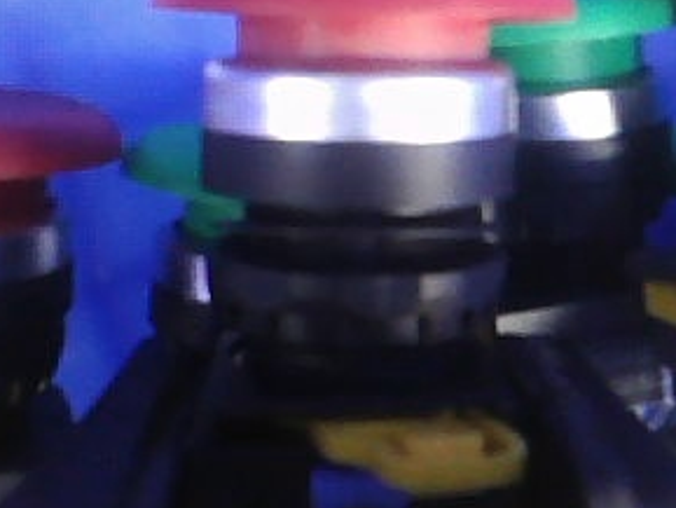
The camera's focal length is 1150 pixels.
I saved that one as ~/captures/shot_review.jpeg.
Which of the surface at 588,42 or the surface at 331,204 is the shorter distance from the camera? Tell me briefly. The surface at 331,204 is closer to the camera.
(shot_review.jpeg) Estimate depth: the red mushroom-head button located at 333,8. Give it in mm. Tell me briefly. I'd estimate 92 millimeters.
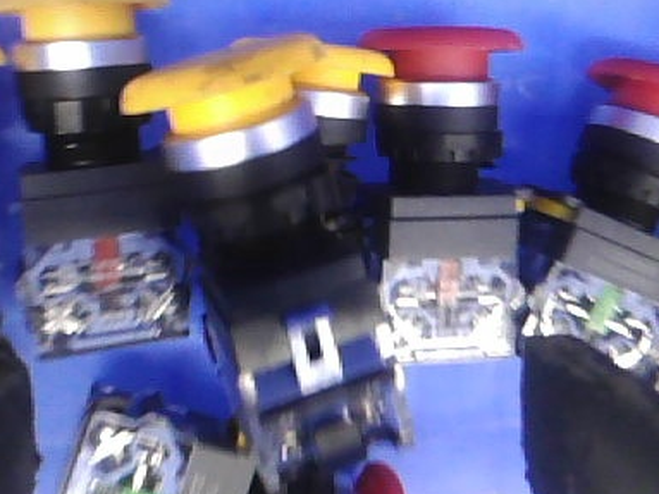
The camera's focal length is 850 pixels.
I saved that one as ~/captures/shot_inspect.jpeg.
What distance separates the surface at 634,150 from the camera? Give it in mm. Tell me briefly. Its depth is about 207 millimeters.
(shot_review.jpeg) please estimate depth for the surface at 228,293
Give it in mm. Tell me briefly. The surface at 228,293 sits about 104 millimeters away.
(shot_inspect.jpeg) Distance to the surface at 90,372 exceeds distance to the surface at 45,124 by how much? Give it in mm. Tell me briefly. 29 millimeters.
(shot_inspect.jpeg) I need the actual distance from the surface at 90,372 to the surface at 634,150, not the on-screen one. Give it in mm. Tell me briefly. It comes to 139 millimeters.
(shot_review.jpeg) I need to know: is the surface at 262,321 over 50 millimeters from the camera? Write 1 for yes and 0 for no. 1
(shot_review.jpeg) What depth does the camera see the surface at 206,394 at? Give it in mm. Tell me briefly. Depth: 104 millimeters.
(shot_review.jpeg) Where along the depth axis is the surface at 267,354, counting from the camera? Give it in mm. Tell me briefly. The camera is 104 millimeters from the surface at 267,354.
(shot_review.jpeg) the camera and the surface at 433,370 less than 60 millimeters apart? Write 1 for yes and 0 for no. 0
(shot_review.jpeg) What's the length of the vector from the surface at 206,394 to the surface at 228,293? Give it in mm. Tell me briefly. Somewhere around 9 millimeters.
